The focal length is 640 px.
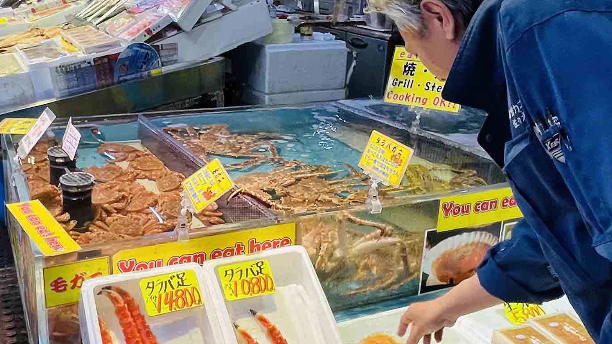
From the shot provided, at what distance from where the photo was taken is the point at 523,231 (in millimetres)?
1386

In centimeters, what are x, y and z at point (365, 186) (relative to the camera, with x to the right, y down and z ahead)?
(23, 5, 254)

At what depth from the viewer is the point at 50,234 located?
1639 mm

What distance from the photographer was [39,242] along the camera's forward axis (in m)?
1.58

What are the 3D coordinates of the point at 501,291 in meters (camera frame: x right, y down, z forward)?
(0.41, 0.25, 1.41)

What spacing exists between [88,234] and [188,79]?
195 centimetres

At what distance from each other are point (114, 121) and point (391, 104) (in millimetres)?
1450

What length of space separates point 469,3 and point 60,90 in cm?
276

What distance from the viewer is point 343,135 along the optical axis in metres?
3.16

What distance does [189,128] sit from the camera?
3.00 meters

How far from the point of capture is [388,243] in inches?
81.5

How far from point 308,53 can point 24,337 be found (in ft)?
7.26

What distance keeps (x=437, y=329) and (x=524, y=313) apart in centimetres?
52

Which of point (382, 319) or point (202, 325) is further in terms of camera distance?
point (382, 319)

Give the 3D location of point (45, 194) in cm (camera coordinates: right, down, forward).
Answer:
(-91, 8, 217)

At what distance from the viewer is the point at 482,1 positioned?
1.12 meters

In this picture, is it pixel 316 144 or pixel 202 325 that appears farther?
pixel 316 144

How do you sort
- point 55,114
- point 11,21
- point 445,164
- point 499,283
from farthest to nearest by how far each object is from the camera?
point 11,21, point 55,114, point 445,164, point 499,283

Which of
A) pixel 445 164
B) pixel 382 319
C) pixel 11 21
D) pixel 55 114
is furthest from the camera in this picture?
pixel 11 21

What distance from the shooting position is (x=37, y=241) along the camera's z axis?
1.59 m

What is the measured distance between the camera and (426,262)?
2.13m

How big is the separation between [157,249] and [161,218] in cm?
42

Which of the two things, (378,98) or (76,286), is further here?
(378,98)
